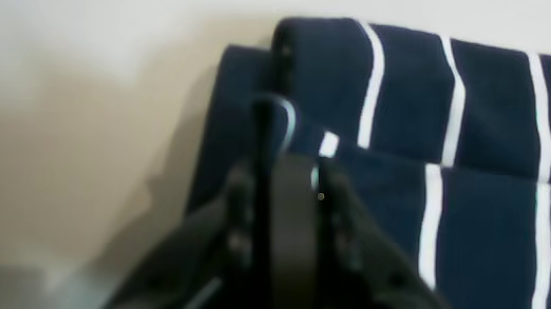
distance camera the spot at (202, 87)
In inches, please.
The camera is 6.8 inches from the spot at (202, 87).

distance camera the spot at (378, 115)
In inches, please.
The camera is 5.9 inches from the spot at (378, 115).

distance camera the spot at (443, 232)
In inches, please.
The camera is 5.8 inches from the spot at (443, 232).

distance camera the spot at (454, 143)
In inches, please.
The camera is 6.1 inches from the spot at (454, 143).

